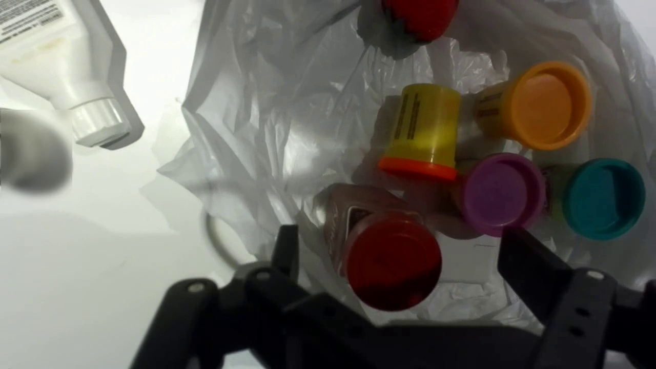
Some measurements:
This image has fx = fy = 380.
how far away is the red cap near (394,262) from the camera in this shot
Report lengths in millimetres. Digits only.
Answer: 170
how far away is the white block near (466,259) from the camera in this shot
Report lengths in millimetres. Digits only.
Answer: 283
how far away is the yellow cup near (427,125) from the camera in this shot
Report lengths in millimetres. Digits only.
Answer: 230
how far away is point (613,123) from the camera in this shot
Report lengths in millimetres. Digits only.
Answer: 239
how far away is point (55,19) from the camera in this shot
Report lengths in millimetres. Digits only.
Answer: 204
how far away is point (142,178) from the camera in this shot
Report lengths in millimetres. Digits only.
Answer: 257
